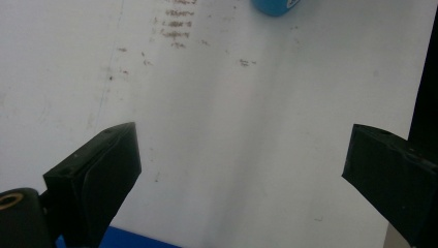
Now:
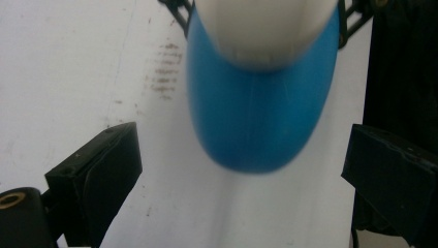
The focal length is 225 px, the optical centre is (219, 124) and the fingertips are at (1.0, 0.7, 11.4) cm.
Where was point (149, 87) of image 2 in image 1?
[158, 32]
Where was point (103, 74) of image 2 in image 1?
[104, 15]
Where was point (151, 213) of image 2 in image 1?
[160, 179]
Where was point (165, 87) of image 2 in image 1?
[178, 32]
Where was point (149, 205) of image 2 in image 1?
[157, 169]
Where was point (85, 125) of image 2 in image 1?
[84, 76]
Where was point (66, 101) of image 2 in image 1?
[62, 48]
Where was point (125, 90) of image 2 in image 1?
[130, 36]
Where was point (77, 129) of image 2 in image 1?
[76, 81]
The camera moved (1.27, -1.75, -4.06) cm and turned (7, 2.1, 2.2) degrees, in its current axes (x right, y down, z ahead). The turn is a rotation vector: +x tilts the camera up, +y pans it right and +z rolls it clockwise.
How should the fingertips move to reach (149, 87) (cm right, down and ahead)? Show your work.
Match in image 1: (158, 32)
Lens distortion: small
Corrected for the turn = (158, 32) rotated by (-7, -2.1, -2.2) degrees = (149, 64)
Parallax in y = 64 - 87 = -23 px
Pixels from centre = 64 - 124 = -60 px
Depth = (focal length * move down - pixels from centre * move ahead) / parallax = (225 * (-1.75) - (-60) * (-4.06)) / (-23) = (-393.75 - 243.6) / (-23) = -637.35 / (-23) = 27.7 cm
Right of the camera = (x - centre x) * depth / focal length = (149 - 219) * 27.7 / 225 = -8.6 cm
Down from the camera = (y - centre y) * depth / focal length = (87 - 124) * 27.7 / 225 = -4.6 cm
From the fingertips = (right, down, depth) - fingertips = (-8.6, -4.6, 27.7) - (1.0, 0.7, 11.4) = (-9.6, -5.3, 16.3) cm
Would closing now pinch that exact spot? no
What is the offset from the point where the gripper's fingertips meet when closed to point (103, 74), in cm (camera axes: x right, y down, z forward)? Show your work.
Match in image 1: (104, 15)
Lens distortion: small
Corrected for the turn = (104, 15) rotated by (-7, -2.1, -2.2) degrees = (96, 50)
Parallax in y = 50 - 74 = -24 px
Pixels from centre = 50 - 124 = -74 px
Depth = (focal length * move down - pixels from centre * move ahead) / parallax = (225 * (-1.75) - (-74) * (-4.06)) / (-24) = (-393.75 - 300.44) / (-24) = -694.19 / (-24) = 28.9 cm
Right of the camera = (x - centre x) * depth / focal length = (103 - 219) * 28.9 / 225 = -14.9 cm
Down from the camera = (y - centre y) * depth / focal length = (74 - 124) * 28.9 / 225 = -6.4 cm
From the fingertips = (right, down, depth) - fingertips = (-14.9, -6.4, 28.9) - (1.0, 0.7, 11.4) = (-15.9, -7.1, 17.5) cm
Would closing now pinch that exact spot? no
